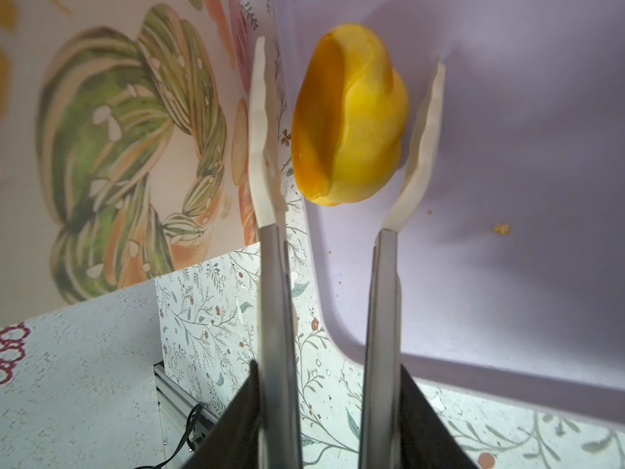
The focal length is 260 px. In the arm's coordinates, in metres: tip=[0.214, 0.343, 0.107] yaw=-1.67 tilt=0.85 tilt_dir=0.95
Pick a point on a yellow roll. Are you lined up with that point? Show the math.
Yellow roll: pixel (352, 121)
Spot straight below the gripper: (426, 311)
Error right in the image ≈ -0.006 m
Error up in the image ≈ 0.089 m
Image right, in the arm's axes = (cos(yaw), sin(yaw)) = (cos(-1.67), sin(-1.67)) = (-0.099, -0.995)
Image up, in the arm's axes = (-sin(yaw), cos(yaw)) = (0.995, -0.099)
Move = error right * image right + error up * image up = -0.006 * (-0.099, -0.995) + 0.089 * (0.995, -0.099) = (0.089, -0.003) m
New position = tip + move = (0.214, 0.343) + (0.089, -0.003) = (0.303, 0.340) m
Distance to move = sqrt(0.089^2 + (-0.003)^2) = 0.089 m
Lined up (within 0.02 m)? 0.089 >= 0.02, so no
